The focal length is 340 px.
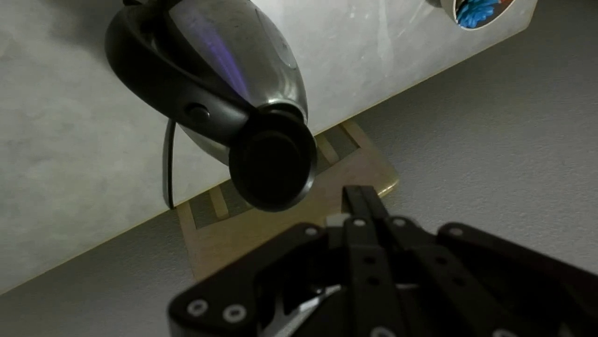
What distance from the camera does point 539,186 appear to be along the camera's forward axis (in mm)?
676

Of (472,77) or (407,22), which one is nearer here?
(407,22)

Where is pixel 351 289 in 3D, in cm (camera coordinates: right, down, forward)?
(1.3, 3.0, 8.6)

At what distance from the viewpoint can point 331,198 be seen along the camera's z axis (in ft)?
2.194

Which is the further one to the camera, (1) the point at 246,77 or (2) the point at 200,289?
(1) the point at 246,77

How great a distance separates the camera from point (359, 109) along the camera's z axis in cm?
69.0

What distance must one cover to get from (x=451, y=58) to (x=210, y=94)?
1.987ft

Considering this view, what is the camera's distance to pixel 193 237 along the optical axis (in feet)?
2.155

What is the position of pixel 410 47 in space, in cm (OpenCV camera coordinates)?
(20.7, -22.6, 63.3)

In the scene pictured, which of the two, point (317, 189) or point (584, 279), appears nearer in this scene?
point (584, 279)

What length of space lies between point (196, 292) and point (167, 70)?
20.6 cm

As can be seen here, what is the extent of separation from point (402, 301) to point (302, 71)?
1.690ft

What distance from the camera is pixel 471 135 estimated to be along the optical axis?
0.746m

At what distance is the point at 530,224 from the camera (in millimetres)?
646

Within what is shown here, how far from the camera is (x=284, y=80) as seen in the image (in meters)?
0.323

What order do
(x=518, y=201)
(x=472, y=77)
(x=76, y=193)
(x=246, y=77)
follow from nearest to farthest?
(x=246, y=77)
(x=76, y=193)
(x=518, y=201)
(x=472, y=77)

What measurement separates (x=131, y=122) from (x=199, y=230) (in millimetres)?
251

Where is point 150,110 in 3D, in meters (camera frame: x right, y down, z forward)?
(-0.214, -0.087, 0.496)

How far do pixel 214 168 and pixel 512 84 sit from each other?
0.684 metres

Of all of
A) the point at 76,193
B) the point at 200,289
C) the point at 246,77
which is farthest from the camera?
the point at 76,193

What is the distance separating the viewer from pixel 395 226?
0.411 feet

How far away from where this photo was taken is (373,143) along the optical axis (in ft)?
2.292

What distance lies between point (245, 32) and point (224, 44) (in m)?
0.025
